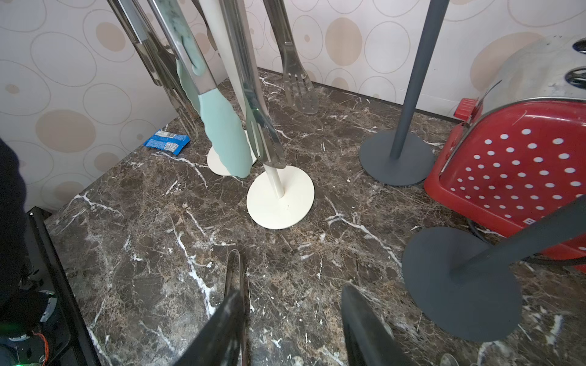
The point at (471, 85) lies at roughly 42.4 cm from the camera.
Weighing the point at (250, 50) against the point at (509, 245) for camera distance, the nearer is the point at (250, 50).
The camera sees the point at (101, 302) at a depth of 35.9 cm.
